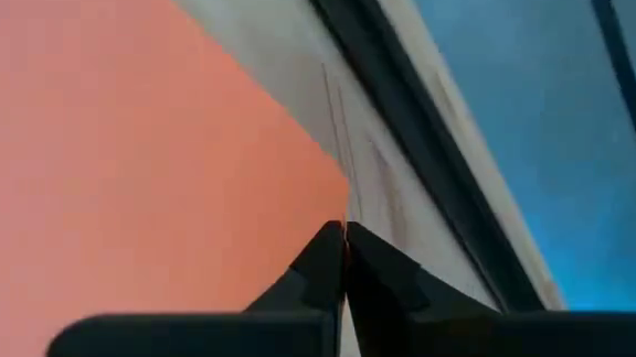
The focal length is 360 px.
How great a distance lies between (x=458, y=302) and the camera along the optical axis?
0.061 metres

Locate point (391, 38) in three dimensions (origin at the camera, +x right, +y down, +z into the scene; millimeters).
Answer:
(29, -57, 145)

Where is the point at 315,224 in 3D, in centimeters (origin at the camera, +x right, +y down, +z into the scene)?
(-0.1, 2.2, 17.3)

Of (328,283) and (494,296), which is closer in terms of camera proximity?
(328,283)

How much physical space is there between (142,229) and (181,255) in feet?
0.069

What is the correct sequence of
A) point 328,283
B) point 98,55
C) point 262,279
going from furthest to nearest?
1. point 262,279
2. point 98,55
3. point 328,283

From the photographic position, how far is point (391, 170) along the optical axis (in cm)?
16.4

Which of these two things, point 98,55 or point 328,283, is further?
point 98,55

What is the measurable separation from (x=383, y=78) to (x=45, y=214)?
6.09 inches

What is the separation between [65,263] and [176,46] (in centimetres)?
10.8

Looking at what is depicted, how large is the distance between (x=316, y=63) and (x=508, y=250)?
137 millimetres

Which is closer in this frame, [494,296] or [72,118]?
[72,118]

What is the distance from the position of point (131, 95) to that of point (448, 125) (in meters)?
0.134

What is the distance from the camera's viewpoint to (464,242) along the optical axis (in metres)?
0.180

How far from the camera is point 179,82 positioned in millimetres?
145

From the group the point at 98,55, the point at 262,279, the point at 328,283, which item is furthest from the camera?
the point at 262,279

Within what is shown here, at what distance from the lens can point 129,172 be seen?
0.155 metres

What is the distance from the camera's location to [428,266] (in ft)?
0.593

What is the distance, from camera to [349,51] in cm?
14.7

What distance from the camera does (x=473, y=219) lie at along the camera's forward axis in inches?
6.91

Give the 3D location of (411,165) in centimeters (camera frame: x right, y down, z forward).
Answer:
(4.2, -0.6, 16.3)

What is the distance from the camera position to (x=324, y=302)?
6.0 centimetres
